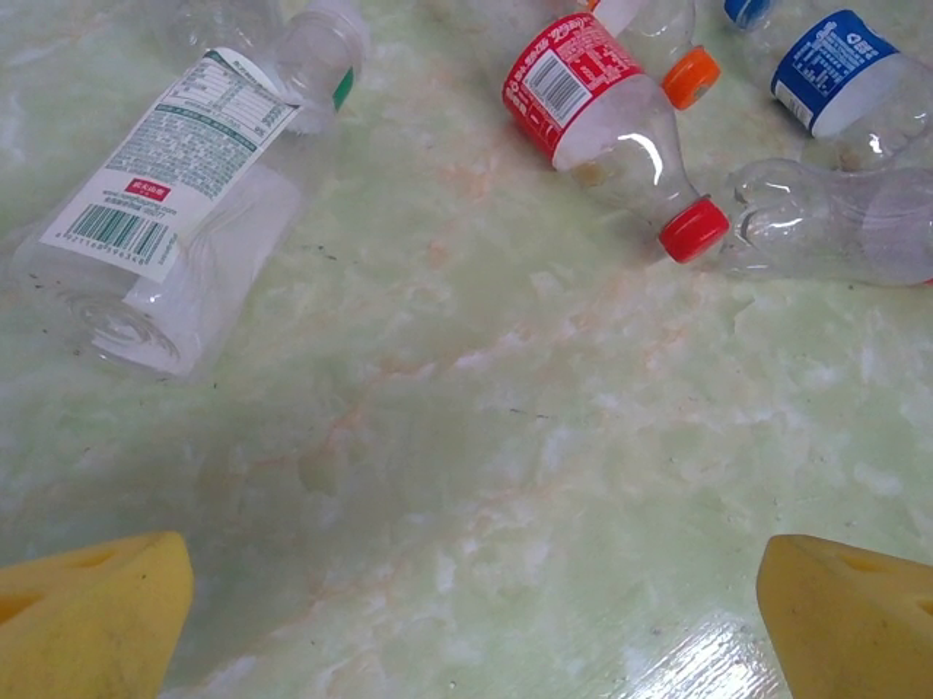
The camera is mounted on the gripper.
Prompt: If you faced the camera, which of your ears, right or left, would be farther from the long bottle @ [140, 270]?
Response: Left.

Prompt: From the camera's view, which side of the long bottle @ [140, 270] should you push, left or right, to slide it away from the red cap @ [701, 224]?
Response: Right.

